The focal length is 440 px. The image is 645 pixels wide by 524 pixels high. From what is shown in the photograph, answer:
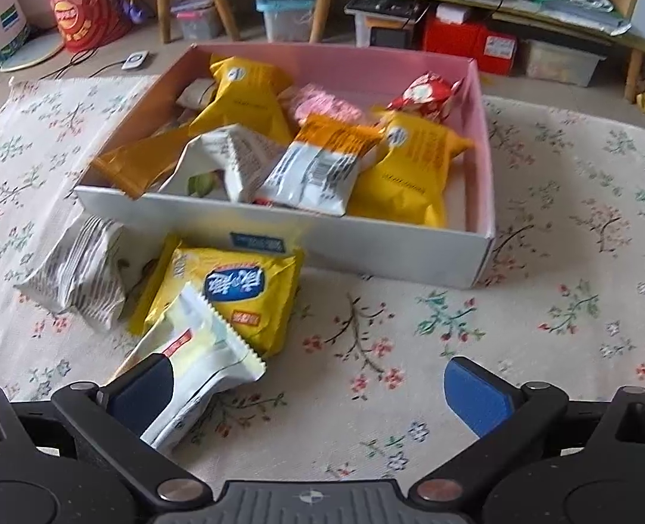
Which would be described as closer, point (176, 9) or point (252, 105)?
point (252, 105)

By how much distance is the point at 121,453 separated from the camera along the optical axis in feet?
0.208

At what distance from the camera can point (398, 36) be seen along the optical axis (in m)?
0.822

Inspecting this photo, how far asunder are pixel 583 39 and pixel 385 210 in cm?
99.7

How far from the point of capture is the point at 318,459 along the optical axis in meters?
0.193

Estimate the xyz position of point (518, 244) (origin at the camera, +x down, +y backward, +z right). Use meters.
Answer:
(-0.011, -0.268, 0.127)

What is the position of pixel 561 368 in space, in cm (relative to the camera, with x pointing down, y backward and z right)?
(6.0, -21.6, 13.3)

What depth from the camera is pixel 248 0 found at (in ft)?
3.408

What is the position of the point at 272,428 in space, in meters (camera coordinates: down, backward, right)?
(0.080, -0.202, -0.024)

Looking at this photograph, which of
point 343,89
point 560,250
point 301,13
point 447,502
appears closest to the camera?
point 447,502

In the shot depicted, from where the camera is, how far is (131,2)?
1.039 meters

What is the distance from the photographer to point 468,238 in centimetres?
21.1

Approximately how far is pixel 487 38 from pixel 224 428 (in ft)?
3.410

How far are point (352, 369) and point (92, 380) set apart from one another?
5.71 inches

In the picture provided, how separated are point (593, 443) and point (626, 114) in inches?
47.39

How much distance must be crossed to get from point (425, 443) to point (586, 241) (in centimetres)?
18.4

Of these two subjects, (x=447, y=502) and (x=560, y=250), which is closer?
(x=447, y=502)

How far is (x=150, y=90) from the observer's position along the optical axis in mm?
311

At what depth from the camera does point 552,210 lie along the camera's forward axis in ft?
0.940

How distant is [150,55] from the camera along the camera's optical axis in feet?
3.554

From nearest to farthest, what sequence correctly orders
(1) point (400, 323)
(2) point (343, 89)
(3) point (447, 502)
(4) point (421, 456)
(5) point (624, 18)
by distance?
(3) point (447, 502)
(4) point (421, 456)
(1) point (400, 323)
(2) point (343, 89)
(5) point (624, 18)

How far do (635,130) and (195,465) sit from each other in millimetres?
470

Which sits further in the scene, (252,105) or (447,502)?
(252,105)
